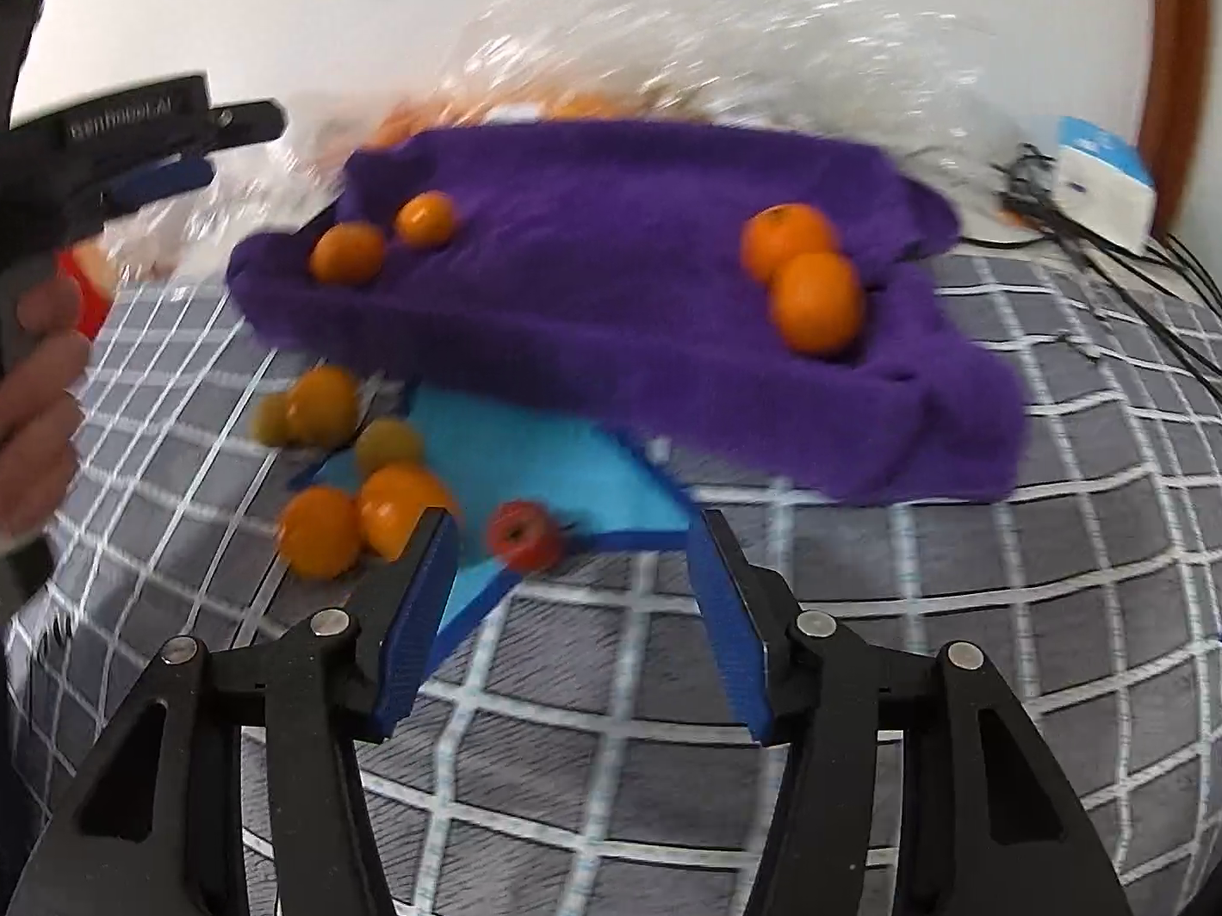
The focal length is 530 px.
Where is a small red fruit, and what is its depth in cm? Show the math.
Position in the image: (524, 534)
Edge pixels: (495, 509), (553, 566)
Span in pixels = √((553 - 495)² + (566 - 509)²) = 81 px
Physical span ≈ 2.5 cm
Distance = focal length · physical span / span in pixels = 530 · 2.5 / 81 = 16.4 cm
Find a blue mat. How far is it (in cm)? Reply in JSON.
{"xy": [555, 480], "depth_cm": 18.2}
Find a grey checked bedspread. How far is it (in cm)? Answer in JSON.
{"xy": [951, 618], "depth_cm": 12.0}
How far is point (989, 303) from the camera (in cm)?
20.0
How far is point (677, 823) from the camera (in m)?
0.098
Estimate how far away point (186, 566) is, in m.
0.172
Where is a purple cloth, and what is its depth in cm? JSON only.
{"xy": [606, 300], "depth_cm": 23.9}
